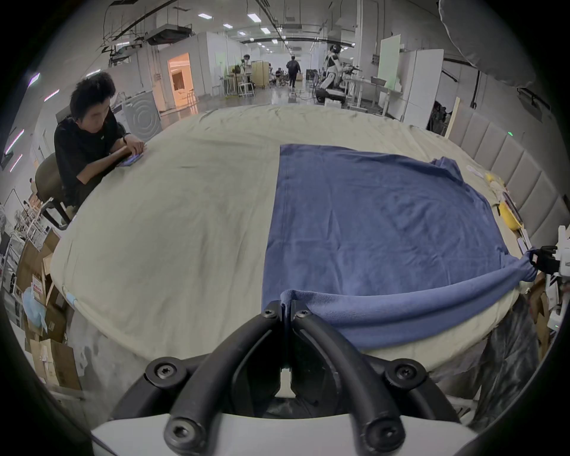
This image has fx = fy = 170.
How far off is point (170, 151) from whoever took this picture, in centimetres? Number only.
43.6

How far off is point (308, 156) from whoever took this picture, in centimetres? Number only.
36.0

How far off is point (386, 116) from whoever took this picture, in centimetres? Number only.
283.5

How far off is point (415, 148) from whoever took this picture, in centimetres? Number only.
48.7

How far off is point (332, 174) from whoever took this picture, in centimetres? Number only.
31.5

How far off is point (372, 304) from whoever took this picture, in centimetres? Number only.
14.2

